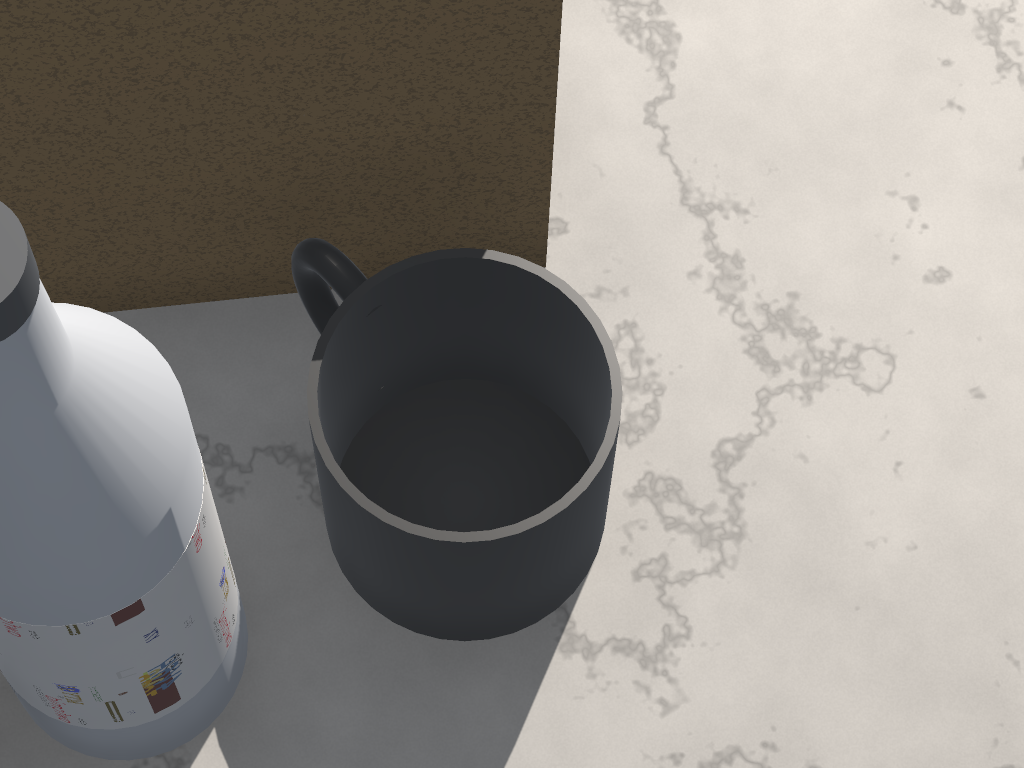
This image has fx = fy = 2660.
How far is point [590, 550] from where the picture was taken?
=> 831 millimetres
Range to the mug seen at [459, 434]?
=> 866 millimetres
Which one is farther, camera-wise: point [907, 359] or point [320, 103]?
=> point [907, 359]
